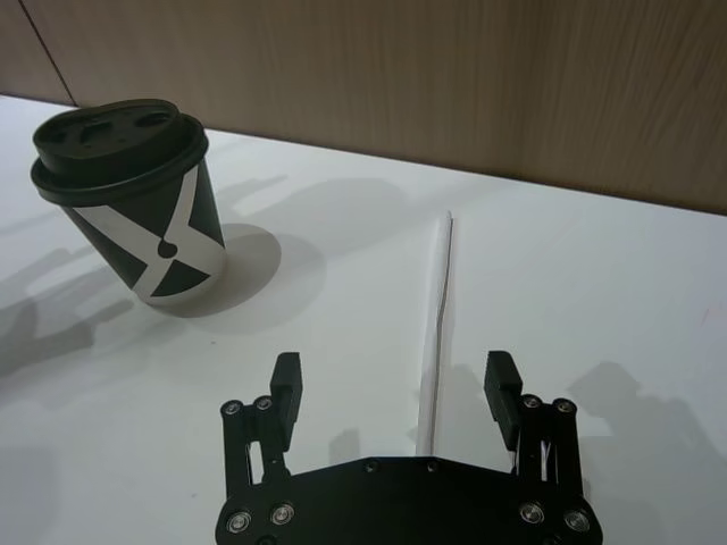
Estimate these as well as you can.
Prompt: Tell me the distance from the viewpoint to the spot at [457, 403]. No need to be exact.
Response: 22 cm.

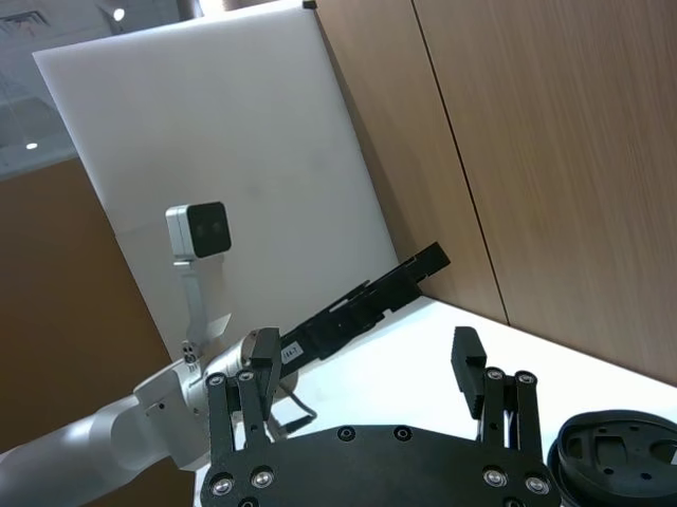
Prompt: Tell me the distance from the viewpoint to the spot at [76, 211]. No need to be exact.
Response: 69 cm.

